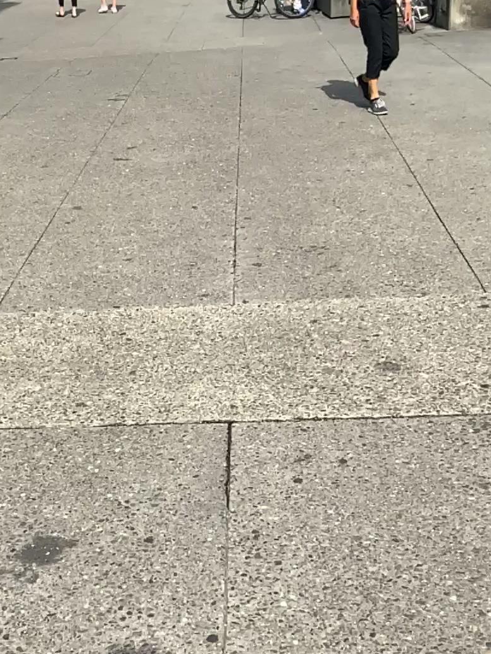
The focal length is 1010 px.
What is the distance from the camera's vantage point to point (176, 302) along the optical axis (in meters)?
4.67

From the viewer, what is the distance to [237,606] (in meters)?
2.51

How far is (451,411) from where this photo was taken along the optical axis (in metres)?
3.52

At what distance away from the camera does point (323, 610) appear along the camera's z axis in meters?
2.48

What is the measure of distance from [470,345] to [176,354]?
117 cm

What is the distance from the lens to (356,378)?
3809 mm

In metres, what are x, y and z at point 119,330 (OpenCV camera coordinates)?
(-0.55, 0.02, 4.41)

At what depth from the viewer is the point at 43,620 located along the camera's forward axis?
246cm

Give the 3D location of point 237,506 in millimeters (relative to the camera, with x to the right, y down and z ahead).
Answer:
(-21, 529, 2962)

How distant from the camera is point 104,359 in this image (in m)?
4.12

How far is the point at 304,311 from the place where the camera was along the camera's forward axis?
4.48 meters

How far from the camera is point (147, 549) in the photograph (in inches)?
109

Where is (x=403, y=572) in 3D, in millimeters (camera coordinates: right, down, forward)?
(410, 635, 2616)
